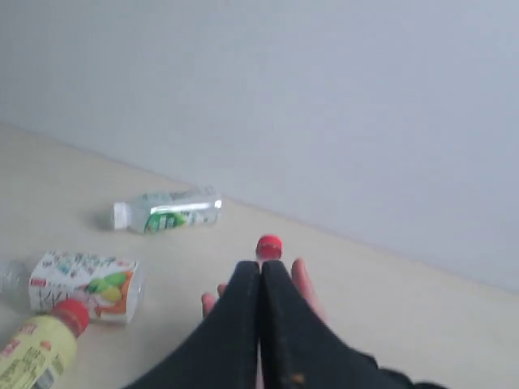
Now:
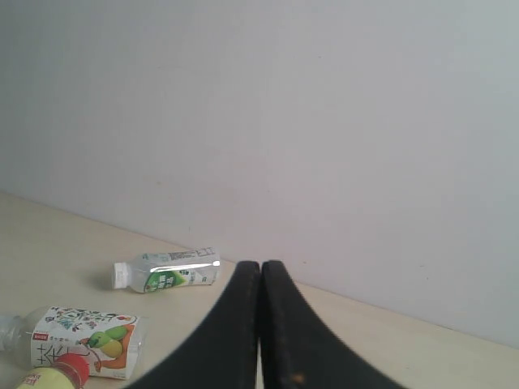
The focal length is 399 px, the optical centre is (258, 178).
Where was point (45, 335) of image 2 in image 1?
[43, 281]
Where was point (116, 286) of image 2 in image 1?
[116, 227]
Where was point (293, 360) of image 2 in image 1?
on the gripper
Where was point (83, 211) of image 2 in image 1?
[80, 146]
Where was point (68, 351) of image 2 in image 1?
[67, 296]
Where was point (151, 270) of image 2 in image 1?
[151, 210]
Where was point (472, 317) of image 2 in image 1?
[477, 260]
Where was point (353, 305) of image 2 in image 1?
[357, 246]
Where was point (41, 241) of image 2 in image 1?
[38, 178]
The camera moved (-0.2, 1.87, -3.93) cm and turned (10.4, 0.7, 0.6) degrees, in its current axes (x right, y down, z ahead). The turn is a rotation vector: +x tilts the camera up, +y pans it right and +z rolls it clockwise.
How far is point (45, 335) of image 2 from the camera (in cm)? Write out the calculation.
In image 1: (43, 281)
Lens distortion: small
Without the rotation = (43, 281) rotated by (-10.4, -0.7, -0.6) degrees = (23, 367)
Disparity in y = 367 - 335 = 32 px
Pixels from centre = 367 - 178 = 189 px
Depth = (focal length × move down - pixels from centre × move ahead) / disparity = (399 × 1.87 - 189 × (-3.93)) / 32 = (746.13 - (-742.77)) / 32 = 1488.9 / 32 = 46.5 cm
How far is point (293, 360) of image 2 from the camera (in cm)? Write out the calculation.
In image 1: it moves with the camera, so can't triangulate
Estimated depth ≈ 6.8 cm
